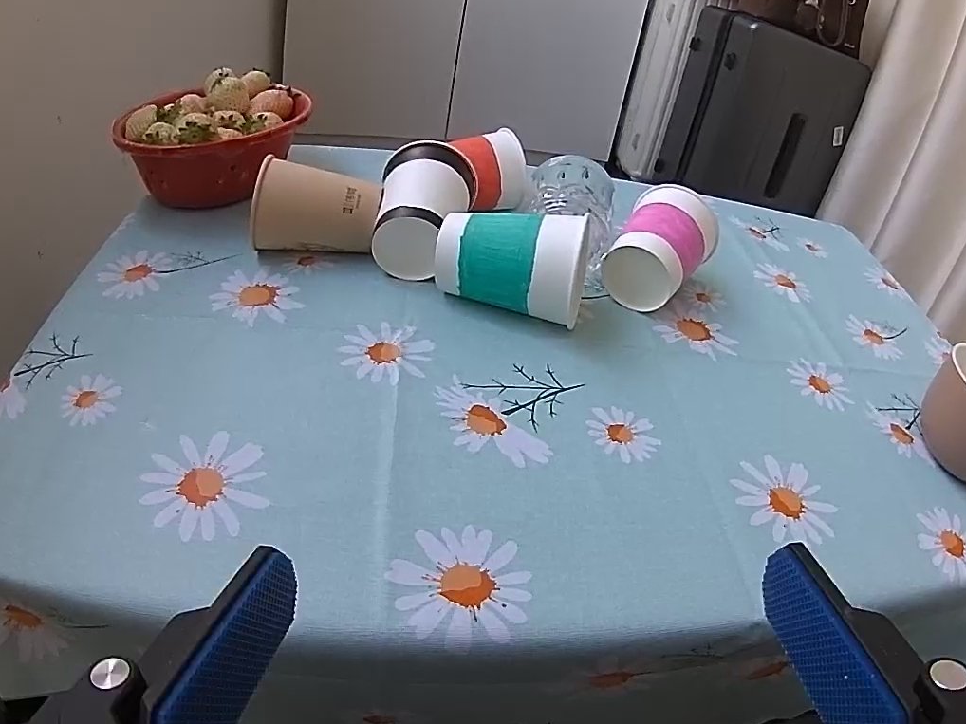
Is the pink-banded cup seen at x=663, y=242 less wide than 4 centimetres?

no

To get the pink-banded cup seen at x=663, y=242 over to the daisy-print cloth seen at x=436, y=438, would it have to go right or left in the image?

left

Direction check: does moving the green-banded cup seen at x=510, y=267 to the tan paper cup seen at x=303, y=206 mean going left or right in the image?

left

